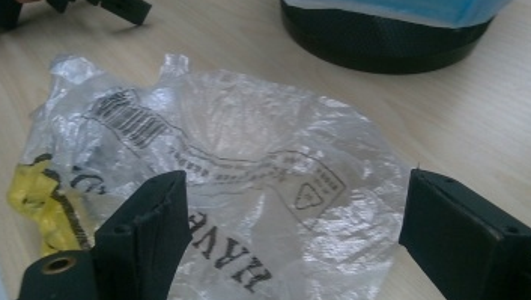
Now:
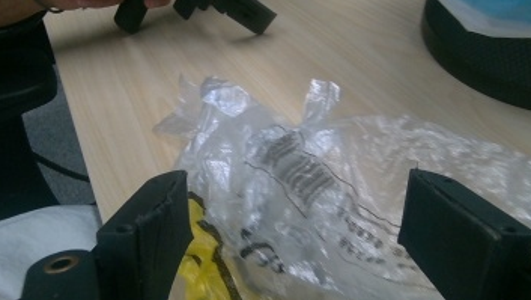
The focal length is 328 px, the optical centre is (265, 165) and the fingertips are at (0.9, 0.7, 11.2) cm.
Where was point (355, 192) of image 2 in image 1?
[186, 135]
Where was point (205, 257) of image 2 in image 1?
[48, 197]
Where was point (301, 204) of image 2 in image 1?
[133, 145]
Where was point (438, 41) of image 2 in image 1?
[289, 21]
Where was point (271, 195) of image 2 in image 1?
[101, 138]
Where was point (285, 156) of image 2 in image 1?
[118, 108]
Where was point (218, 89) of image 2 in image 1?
[63, 62]
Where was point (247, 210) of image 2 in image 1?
[78, 151]
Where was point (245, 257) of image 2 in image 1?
[74, 186]
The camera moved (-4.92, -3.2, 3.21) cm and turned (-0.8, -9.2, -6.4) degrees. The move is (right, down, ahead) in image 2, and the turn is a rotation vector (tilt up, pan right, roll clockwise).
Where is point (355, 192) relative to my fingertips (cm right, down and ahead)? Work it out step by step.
In image 1: (186, 135)
Lens distortion: small
Without the rotation = (186, 135) rotated by (0.8, 9.2, 6.4) degrees = (244, 126)
Parallax in x = 244 - 355 = -111 px
Pixels from centre = 244 - 265 = -21 px
Depth = (focal length × move right - pixels from centre × move ahead) / parallax = (328 × (-4.92) - (-21) × 3.21) / (-111) = (-1613.76 - (-67.41)) / (-111) = -1546.35 / (-111) = 13.9 cm
Right of the camera = (x - centre x) × depth / focal length = (355 - 265) × 13.9 / 328 = 3.8 cm
Down from the camera = (y - centre y) × depth / focal length = (192 - 165) × 13.9 / 328 = 1.1 cm
Offset = (right, down, depth) - fingertips = (3.8, 1.1, 13.9) - (0.9, 0.7, 11.2) = (2.9, 0.4, 2.7) cm
Would closing now pinch that exact spot? no
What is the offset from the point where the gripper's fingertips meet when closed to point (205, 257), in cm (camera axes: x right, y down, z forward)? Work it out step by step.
In image 1: (48, 197)
Lens distortion: small
Without the rotation = (48, 197) rotated by (0.8, 9.2, 6.4) degrees = (115, 170)
Parallax in x = 115 - 205 = -90 px
Pixels from centre = 115 - 265 = -150 px
Depth = (focal length × move right - pixels from centre × move ahead) / parallax = (328 × (-4.92) - (-150) × 3.21) / (-90) = (-1613.76 - (-481.5)) / (-90) = -1132.26 / (-90) = 12.6 cm
Right of the camera = (x - centre x) × depth / focal length = (205 - 265) × 12.6 / 328 = -2.3 cm
Down from the camera = (y - centre y) × depth / focal length = (257 - 165) × 12.6 / 328 = 3.5 cm
Offset = (right, down, depth) - fingertips = (-2.3, 3.5, 12.6) - (0.9, 0.7, 11.2) = (-3.2, 2.8, 1.4) cm
Would closing now pinch that exact spot? no
